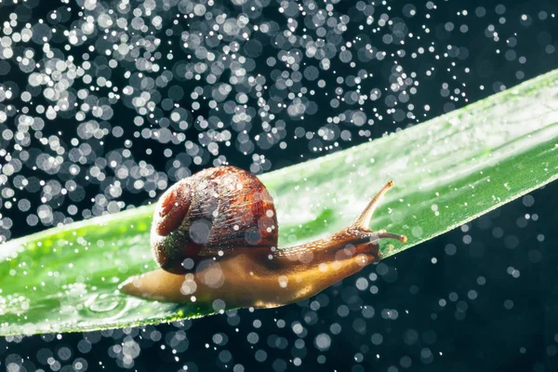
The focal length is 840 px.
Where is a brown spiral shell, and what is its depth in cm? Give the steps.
Position in the image: (212, 218)
Endpoints: (151, 240), (271, 196)
Size in pixels = √((271 - 151)² + (240 - 196)²) = 128 px
Actual size ≈ 2.0 cm
Distance from the camera = focal length × actual size / size in pixels = 840 × 2.0 / 128 = 13.1 cm
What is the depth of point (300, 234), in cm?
13.2
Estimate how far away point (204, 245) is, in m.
0.133
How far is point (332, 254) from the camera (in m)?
0.133
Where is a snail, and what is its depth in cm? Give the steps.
Position in the image: (243, 246)
Endpoints: (151, 244), (405, 241)
Size in pixels = √((405 - 151)² + (244 - 241)²) = 254 px
Actual size ≈ 4.0 cm
Distance from the camera = focal length × actual size / size in pixels = 840 × 4.0 / 254 = 13.2 cm
